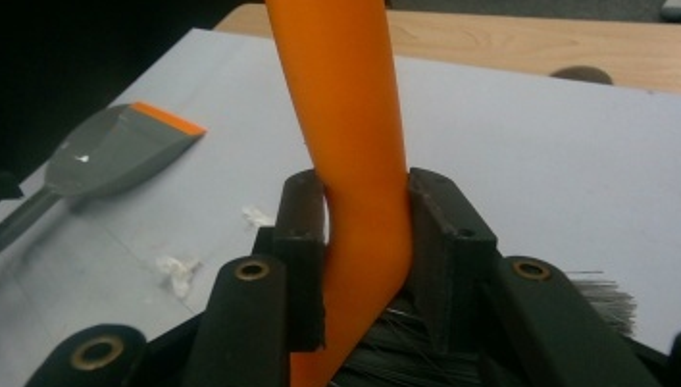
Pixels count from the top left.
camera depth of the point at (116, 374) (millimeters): 52
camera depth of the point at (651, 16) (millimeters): 1169
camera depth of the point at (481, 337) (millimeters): 78
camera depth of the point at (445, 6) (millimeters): 1501
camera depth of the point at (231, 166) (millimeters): 403
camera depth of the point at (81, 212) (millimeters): 448
